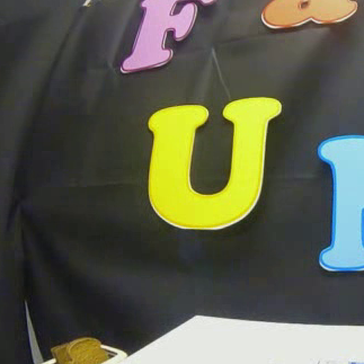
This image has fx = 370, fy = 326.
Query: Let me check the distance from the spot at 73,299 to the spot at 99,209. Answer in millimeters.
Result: Somewhere around 254 millimeters.
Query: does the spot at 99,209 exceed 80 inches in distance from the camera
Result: No.
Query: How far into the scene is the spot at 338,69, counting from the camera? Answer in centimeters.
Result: The spot at 338,69 sits about 65.0 centimeters away.
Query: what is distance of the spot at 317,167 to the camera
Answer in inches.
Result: Its depth is about 25.3 inches.
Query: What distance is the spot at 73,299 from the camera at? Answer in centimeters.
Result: About 85.6 centimeters from the camera.
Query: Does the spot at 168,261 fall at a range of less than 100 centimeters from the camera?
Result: Yes.
